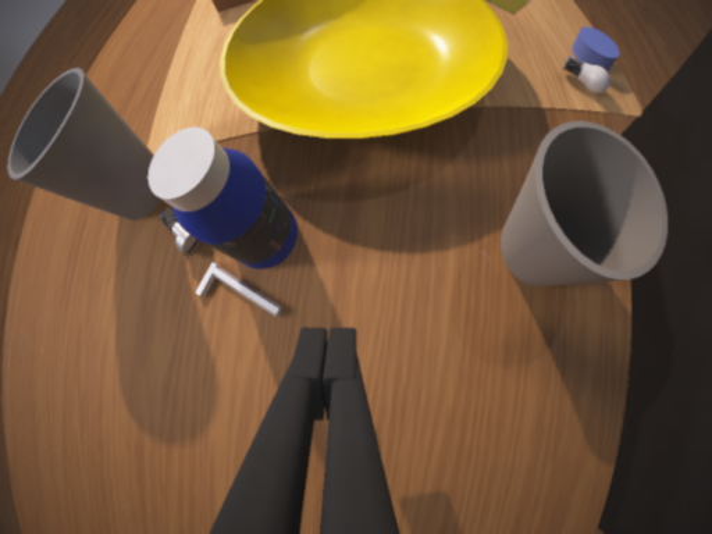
### what move, relative to the hand itself, reaches the cup at x=587, y=209
Answer in millimetres.
131 mm to the right; 43 mm up; 51 mm forward

### Does pointing the jaws straight at the bolt at x=184, y=239 require an upward or a downward shift in the gripper camera image?
up

### How big is the sideways gap from the hand to the cap at x=595, y=47, and which way? Answer in millimetres.
200 mm to the right

### what's the forward distance to the cap at x=595, y=47 from the fingertips along the tool axis
Answer in millimetres.
137 mm

### How far left/right, up/down and in/out from the fingertips is the bulb at x=588, y=74? Answer in millimetres.
181 mm to the right; 135 mm up; 124 mm forward

### How much lateral travel brings the tool tip in line with the cup at x=82, y=150? Answer in millimetres.
133 mm to the left

